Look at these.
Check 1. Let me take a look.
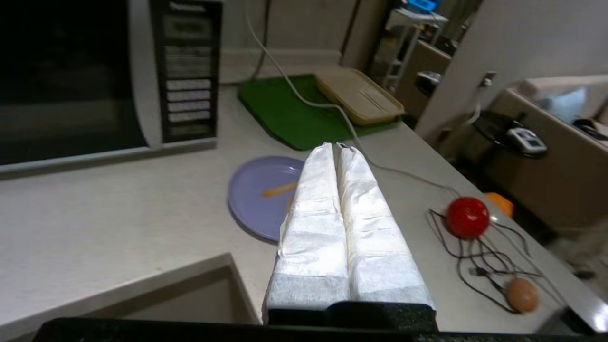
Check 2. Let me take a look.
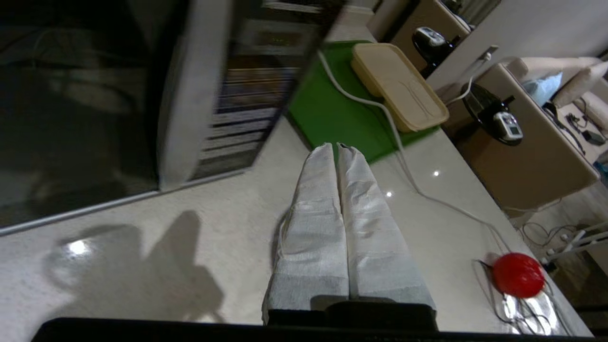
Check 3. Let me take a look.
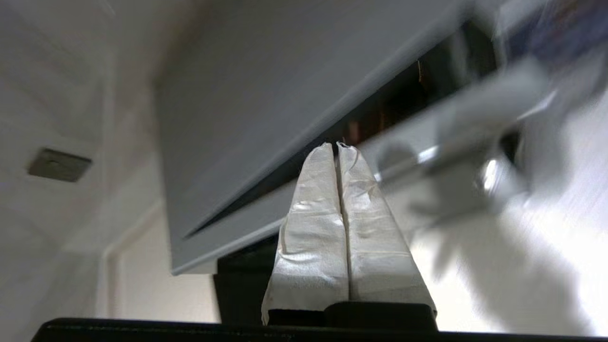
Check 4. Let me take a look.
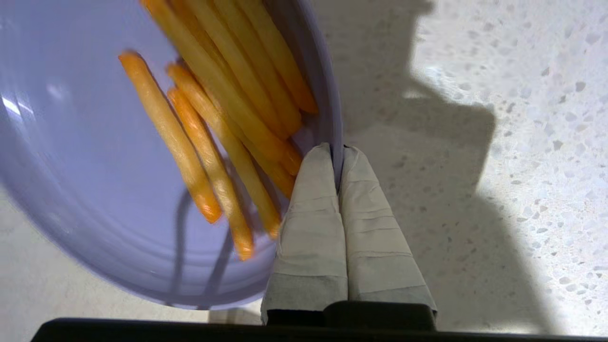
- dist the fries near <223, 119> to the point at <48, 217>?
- Roughly 135 millimetres
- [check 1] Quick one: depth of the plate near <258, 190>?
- Roughly 557 millimetres
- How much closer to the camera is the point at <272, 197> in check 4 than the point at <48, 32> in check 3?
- 294 millimetres
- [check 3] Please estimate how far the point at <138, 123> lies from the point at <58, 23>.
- Roughly 216 millimetres
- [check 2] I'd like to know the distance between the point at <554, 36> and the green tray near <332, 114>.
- Roughly 1397 millimetres
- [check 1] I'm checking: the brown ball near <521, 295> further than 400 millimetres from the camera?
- Yes
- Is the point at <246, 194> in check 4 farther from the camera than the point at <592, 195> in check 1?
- No
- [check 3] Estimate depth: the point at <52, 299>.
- Roughly 860 millimetres
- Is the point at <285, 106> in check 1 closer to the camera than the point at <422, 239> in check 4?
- No
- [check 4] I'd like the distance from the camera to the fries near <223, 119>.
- Roughly 151 millimetres
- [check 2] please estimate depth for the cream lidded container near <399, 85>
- Roughly 667 millimetres
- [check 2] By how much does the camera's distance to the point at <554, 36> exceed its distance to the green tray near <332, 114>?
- Roughly 771 millimetres
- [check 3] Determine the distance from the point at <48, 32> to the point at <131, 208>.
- Roughly 492 millimetres
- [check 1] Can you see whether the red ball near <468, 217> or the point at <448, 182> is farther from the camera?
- The point at <448, 182>
